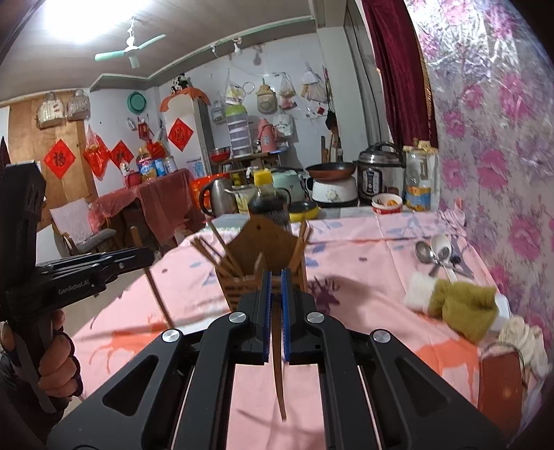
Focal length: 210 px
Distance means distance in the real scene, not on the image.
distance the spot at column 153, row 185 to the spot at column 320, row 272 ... 1.75 m
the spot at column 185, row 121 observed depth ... 2.26 m
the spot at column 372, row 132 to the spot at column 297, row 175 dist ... 1.54 m
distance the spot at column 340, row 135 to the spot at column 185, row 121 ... 1.86 m
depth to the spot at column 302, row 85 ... 2.11 m
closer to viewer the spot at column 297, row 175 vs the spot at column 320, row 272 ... the spot at column 320, row 272
